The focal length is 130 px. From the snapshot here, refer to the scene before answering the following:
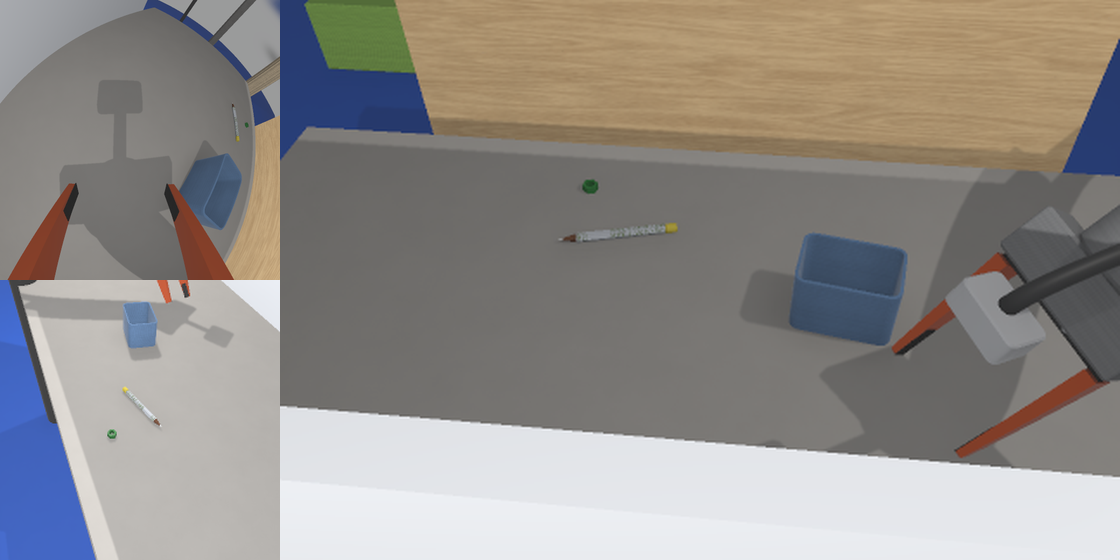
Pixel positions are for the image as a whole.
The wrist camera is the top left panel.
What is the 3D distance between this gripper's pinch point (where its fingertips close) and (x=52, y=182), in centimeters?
9.3

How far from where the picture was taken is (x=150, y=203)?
0.180 meters

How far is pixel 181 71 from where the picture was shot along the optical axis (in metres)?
0.289

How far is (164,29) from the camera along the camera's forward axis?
1.151ft

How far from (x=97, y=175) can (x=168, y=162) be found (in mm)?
110

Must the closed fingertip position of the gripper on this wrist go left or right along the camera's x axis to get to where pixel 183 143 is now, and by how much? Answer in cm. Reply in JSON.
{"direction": "right", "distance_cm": 9.5}

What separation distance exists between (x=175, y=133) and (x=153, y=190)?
102 mm

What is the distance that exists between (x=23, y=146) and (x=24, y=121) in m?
0.038

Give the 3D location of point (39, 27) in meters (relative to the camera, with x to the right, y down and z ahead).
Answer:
(-0.185, -0.226, 0.139)

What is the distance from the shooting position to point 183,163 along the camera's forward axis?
0.218 m

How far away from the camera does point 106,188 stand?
0.164 m

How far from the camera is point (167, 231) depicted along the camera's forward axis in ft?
0.580

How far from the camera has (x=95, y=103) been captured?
18.9cm

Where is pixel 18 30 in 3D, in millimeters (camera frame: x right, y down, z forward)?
(-199, -193, 101)

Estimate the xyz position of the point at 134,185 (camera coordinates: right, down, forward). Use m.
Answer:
(-0.007, 0.063, 0.178)

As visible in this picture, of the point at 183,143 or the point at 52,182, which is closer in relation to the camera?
the point at 52,182

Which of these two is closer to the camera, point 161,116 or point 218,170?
point 218,170

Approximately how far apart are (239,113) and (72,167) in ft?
1.598

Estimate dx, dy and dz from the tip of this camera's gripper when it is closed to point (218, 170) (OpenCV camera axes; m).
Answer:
(0.127, -0.009, 0.033)

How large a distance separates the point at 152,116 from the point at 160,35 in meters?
0.300

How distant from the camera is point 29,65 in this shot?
0.185 metres

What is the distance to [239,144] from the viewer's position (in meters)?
0.311

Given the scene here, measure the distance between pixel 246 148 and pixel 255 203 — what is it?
1.437ft
